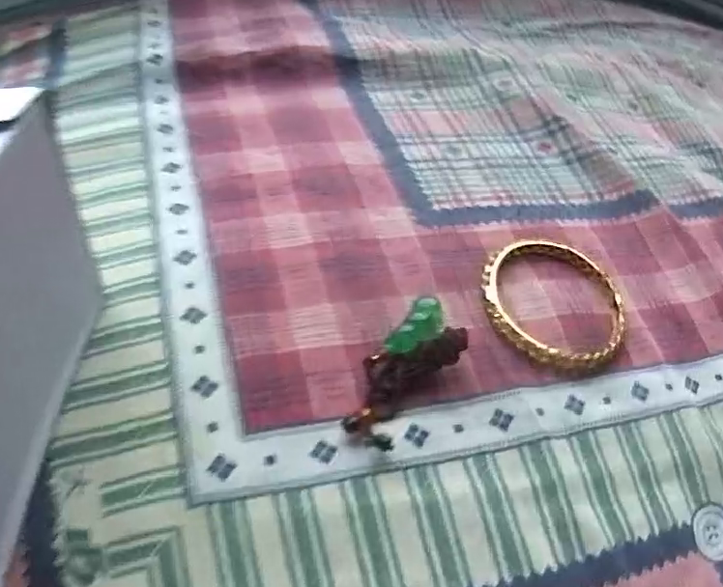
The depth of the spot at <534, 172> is 303 millimetres.
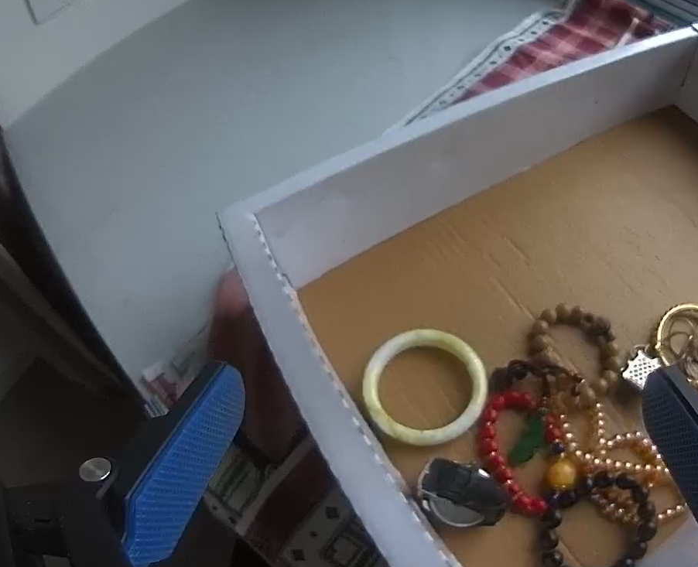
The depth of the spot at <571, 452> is 251 millimetres.
